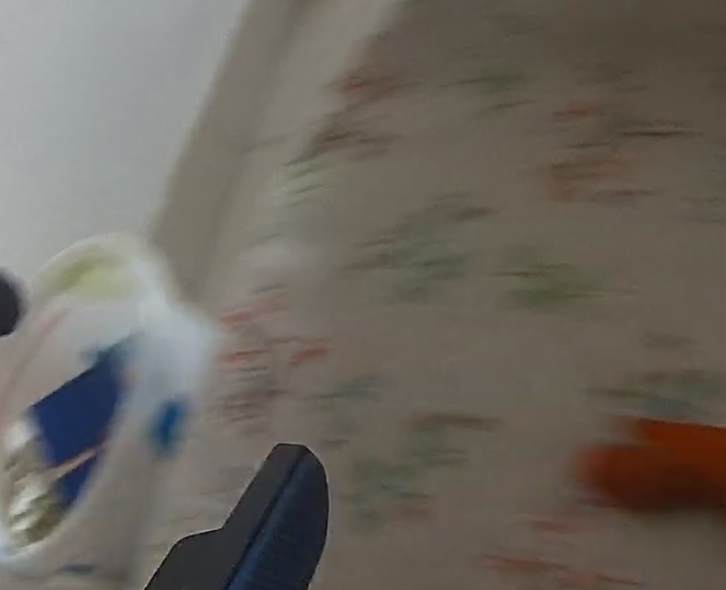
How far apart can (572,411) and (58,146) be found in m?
0.64

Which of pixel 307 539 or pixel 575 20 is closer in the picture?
pixel 307 539

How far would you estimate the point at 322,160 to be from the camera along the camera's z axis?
0.29 m

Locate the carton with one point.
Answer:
(77, 412)

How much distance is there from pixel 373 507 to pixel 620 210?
4.57 inches

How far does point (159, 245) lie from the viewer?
0.79 metres

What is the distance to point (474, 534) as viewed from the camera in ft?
0.65

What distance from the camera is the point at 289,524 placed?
107mm

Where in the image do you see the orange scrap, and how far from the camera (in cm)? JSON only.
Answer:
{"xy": [690, 472], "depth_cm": 16.8}

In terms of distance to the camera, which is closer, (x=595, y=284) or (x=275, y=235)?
(x=595, y=284)

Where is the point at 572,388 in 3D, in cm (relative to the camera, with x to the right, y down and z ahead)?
(5.7, 2.6, 19.9)

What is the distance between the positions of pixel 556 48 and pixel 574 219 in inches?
2.45

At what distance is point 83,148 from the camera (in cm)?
71.6

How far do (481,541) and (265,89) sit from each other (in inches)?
32.33

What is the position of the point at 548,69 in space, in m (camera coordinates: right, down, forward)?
(0.061, -0.076, 0.236)

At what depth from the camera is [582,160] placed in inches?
8.68

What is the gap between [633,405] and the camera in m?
0.19

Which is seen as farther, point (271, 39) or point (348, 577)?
point (271, 39)

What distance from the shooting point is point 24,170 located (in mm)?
658
